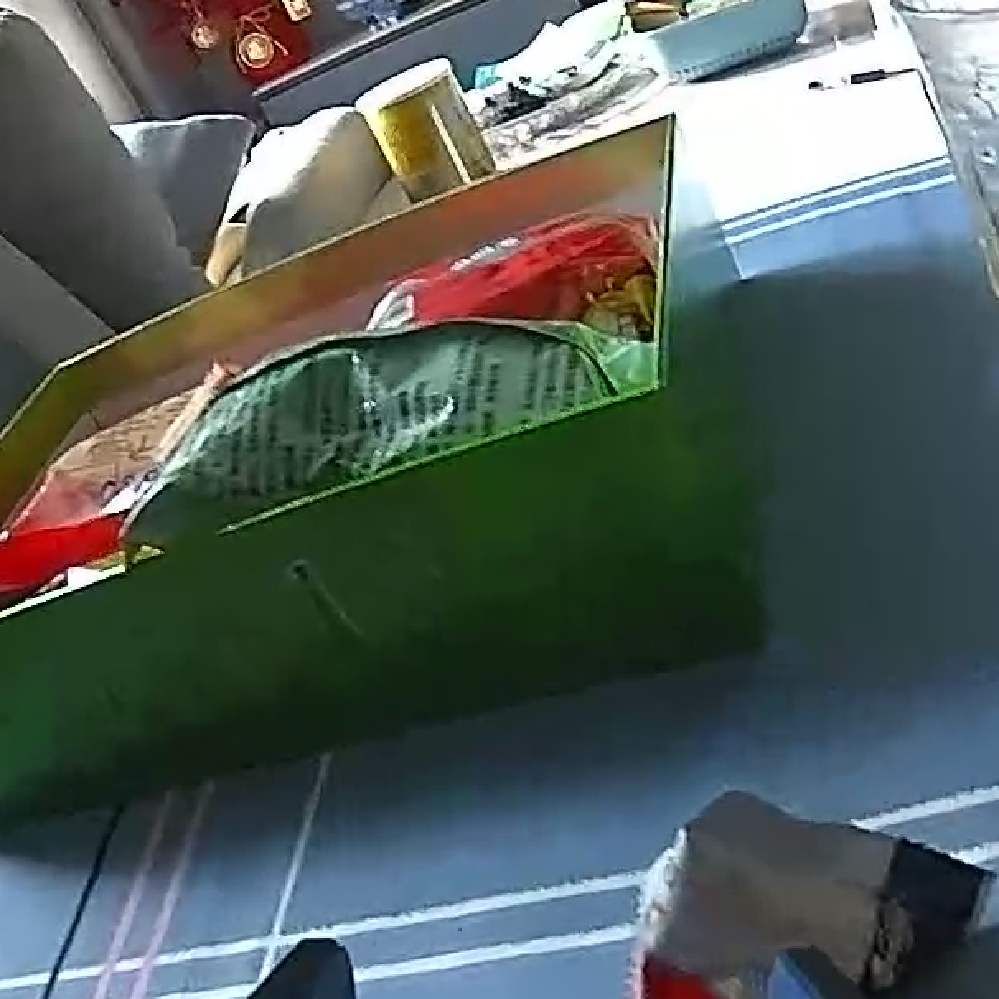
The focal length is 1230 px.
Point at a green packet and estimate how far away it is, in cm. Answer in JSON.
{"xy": [322, 416], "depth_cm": 27.6}
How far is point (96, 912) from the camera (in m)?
0.302
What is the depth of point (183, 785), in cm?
32.7
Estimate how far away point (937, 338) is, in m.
0.339
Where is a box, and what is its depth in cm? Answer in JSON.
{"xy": [569, 551], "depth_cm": 26.2}
